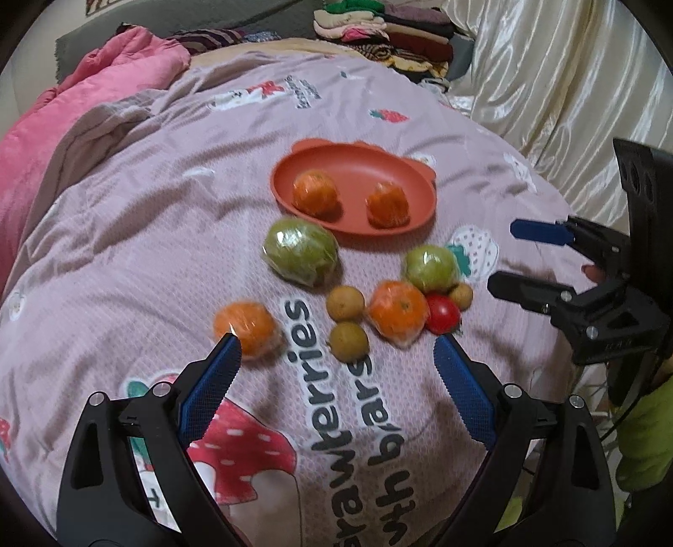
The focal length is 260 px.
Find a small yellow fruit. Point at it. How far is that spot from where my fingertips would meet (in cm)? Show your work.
Where the fingertips would meet: at (335, 337), depth ≈ 13.1 cm
Small yellow fruit: at (344, 302), depth ≈ 16.9 cm
Forward = object depth − fingertip depth = 16.9 − 13.1 = 3.8 cm
Right of the fingertips ≈ 0.6 cm
Down from the fingertips ≈ -1.3 cm
Total distance = √(forward² + right² + down²) = √(3.8² + 0.6² + (-1.3)²) = 4.1 cm
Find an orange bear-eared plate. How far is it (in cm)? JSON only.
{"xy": [356, 165], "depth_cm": 26.7}
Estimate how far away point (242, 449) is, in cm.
11.3
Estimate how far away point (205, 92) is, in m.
0.39
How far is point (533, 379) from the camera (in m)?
0.15
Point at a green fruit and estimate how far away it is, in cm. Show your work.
Pixel: (300, 249)
Opposite edges: (265, 240), (336, 263)
Size in pixels = √((336 − 265)² + (263 − 240)²) = 75 px
Physical size ≈ 5.2 cm
Distance from the camera = focal length × physical size ÷ size in pixels = 260 × 5.2 ÷ 75 = 18.0 cm
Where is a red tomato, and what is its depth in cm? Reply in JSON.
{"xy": [445, 314], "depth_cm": 17.5}
